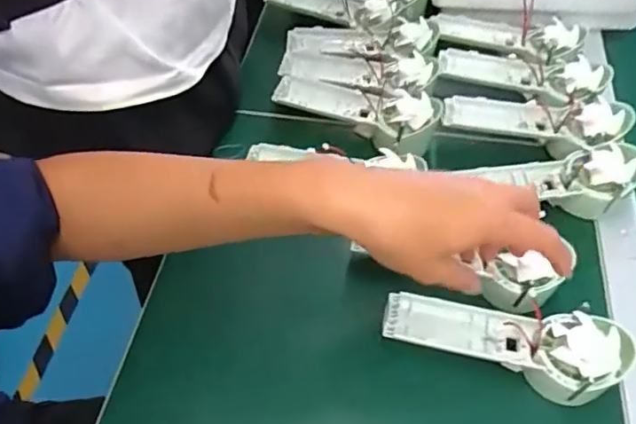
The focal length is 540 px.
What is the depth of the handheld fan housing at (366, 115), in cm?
59.0
